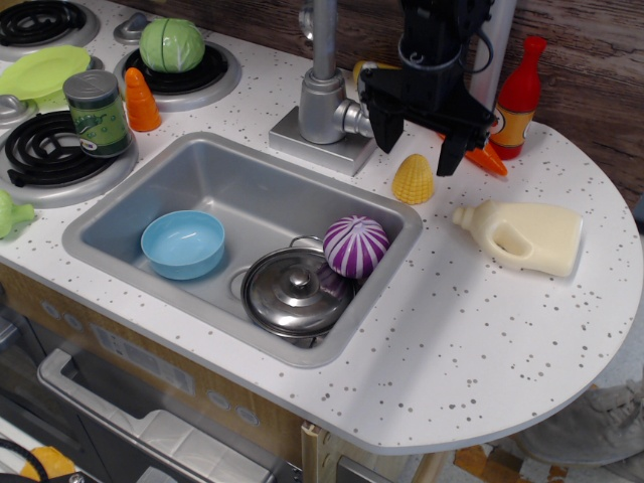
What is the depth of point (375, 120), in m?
0.46
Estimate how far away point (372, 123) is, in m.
0.47
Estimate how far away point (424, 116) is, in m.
0.45
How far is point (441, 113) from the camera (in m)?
0.42
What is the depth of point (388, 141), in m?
0.49
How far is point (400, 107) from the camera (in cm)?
45.1
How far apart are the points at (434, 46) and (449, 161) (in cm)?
10.1
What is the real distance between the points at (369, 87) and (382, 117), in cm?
2.5
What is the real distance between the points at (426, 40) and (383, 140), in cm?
11.2
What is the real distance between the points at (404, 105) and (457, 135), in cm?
4.9
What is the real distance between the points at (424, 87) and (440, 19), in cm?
5.9
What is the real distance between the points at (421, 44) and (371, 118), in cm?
9.0
